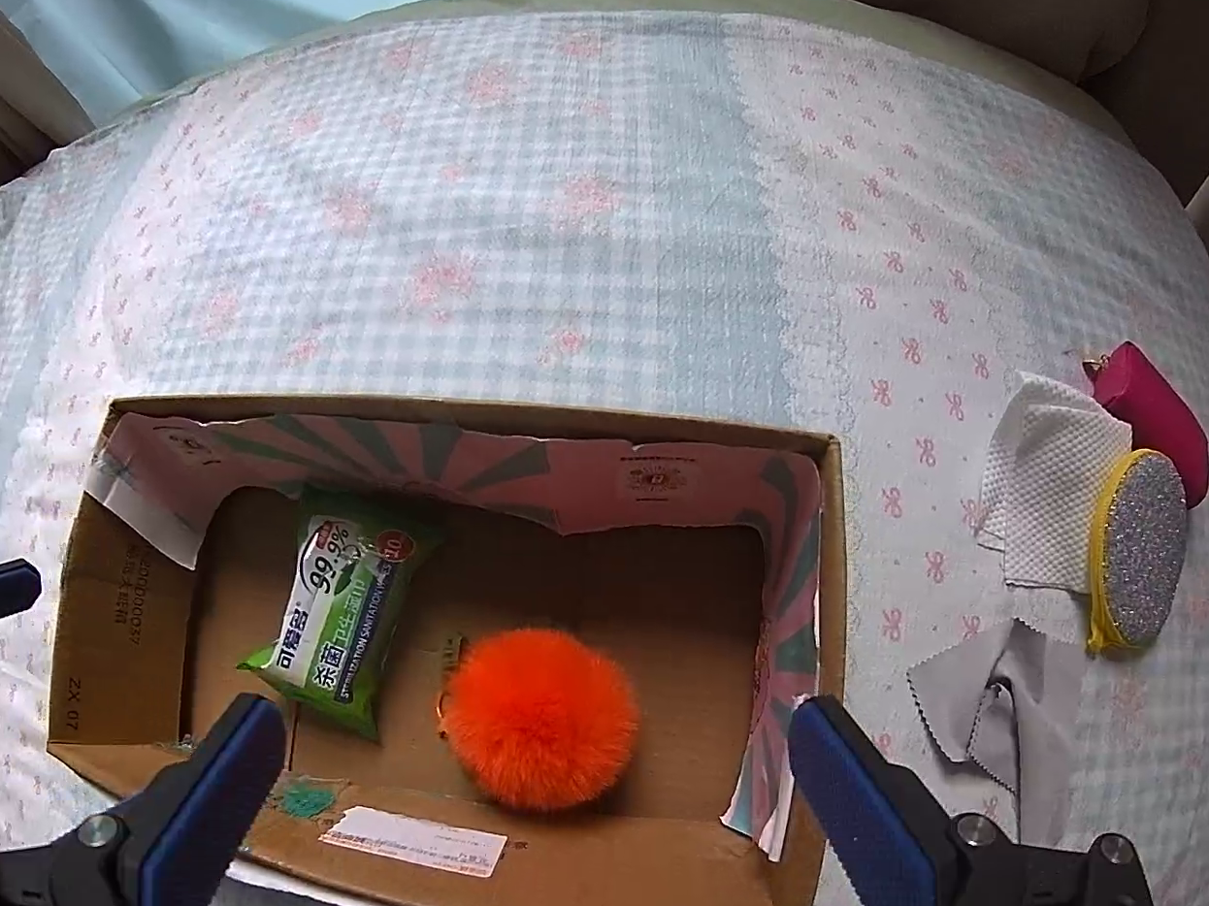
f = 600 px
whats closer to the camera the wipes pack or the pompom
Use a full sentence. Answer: Weighing the wipes pack against the pompom for camera distance, the nearer is the pompom.
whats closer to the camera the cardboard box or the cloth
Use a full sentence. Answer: Weighing the cardboard box against the cloth for camera distance, the nearer is the cardboard box.
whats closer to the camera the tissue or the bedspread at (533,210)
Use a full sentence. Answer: Weighing the tissue against the bedspread for camera distance, the nearer is the tissue.
